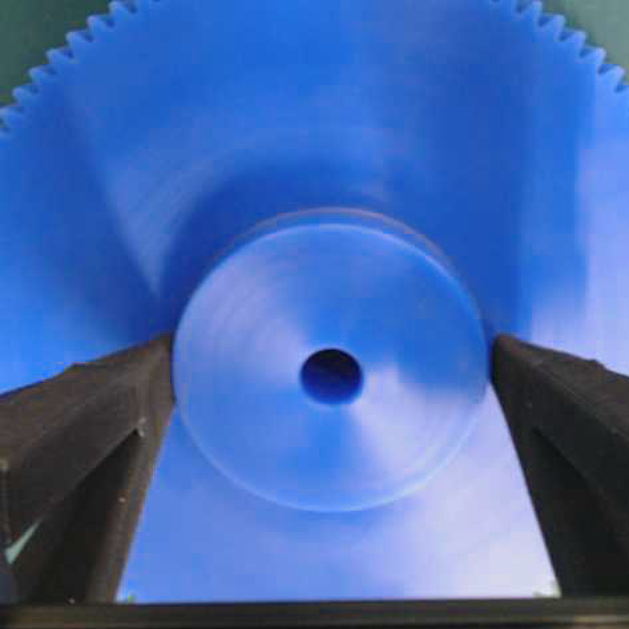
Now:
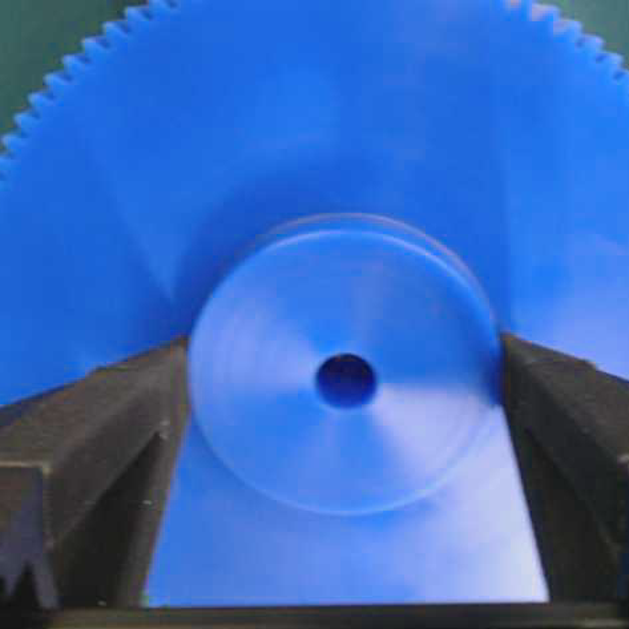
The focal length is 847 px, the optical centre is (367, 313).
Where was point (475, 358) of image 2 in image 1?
moved
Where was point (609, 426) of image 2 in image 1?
on the gripper
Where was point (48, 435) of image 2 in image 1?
on the gripper
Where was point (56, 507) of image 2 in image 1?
on the gripper
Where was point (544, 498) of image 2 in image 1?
on the gripper
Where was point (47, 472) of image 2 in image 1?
on the gripper
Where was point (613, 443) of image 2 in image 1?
on the gripper
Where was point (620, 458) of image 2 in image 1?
on the gripper
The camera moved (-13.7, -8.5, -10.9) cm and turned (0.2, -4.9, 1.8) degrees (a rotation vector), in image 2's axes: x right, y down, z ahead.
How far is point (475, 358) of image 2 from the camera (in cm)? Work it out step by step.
Same point in image 1: it moved, so can't triangulate
Estimated depth ≈ 15.9 cm
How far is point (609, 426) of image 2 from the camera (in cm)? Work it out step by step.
Same point in image 1: it moves with the camera, so can't triangulate
Estimated depth ≈ 10.9 cm
